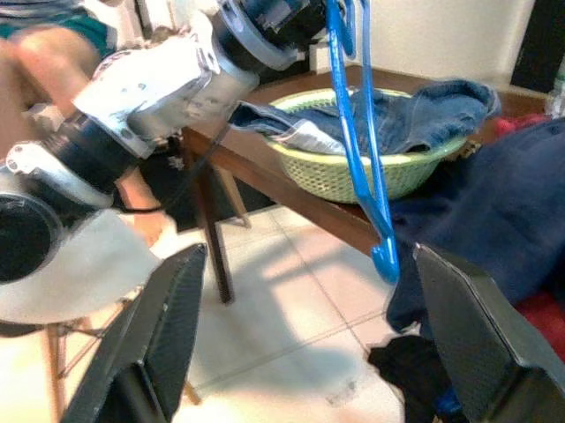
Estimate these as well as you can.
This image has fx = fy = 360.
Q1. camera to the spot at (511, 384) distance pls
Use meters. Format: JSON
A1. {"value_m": 0.067}

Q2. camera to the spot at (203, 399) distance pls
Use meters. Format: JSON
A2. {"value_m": 0.953}

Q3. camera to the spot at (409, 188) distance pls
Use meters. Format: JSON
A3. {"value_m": 0.461}

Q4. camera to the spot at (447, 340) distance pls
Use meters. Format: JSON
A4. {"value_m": 0.092}

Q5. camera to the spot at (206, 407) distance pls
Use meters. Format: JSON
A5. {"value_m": 0.932}

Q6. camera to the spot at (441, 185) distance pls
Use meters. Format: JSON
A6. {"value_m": 0.482}

